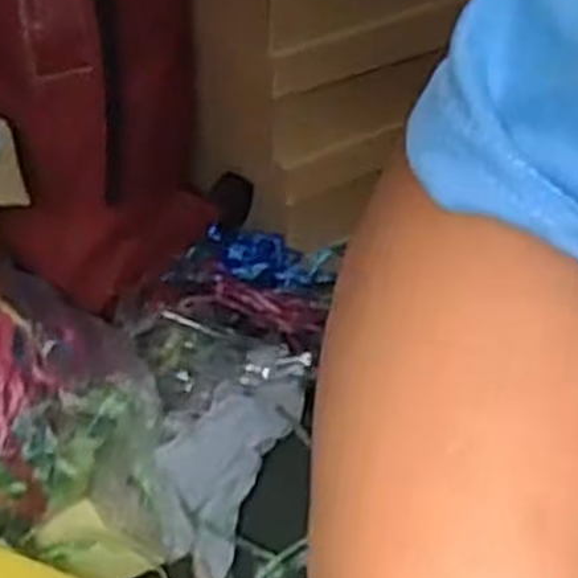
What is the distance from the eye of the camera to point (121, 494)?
87.3cm

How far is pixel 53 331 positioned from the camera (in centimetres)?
83.5

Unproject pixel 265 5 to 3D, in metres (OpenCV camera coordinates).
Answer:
(-0.020, -0.243, 0.875)

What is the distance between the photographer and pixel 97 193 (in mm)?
884

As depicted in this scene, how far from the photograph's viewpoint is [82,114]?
81.2 cm

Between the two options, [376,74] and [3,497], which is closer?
[3,497]

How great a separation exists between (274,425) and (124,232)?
22.6cm

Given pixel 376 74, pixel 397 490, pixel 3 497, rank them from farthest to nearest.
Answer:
pixel 376 74, pixel 3 497, pixel 397 490

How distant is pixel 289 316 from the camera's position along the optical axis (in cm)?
98.6

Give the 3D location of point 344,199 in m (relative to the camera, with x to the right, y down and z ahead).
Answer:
(0.054, -0.087, 0.982)

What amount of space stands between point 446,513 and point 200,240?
80.0 cm

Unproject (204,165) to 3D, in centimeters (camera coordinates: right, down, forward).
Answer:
(-8.8, -12.7, 105.5)

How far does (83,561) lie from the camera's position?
34.16 inches

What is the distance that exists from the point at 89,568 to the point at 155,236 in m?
0.316

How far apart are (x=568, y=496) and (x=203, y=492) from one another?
0.718 metres

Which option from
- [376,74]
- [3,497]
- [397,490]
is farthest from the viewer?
[376,74]

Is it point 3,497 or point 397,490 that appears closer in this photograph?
point 397,490

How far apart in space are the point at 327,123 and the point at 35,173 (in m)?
0.263

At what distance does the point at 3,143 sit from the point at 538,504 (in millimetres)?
622

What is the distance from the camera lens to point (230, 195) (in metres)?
1.021

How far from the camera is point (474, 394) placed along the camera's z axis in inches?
8.50

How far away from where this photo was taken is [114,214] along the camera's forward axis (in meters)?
0.907
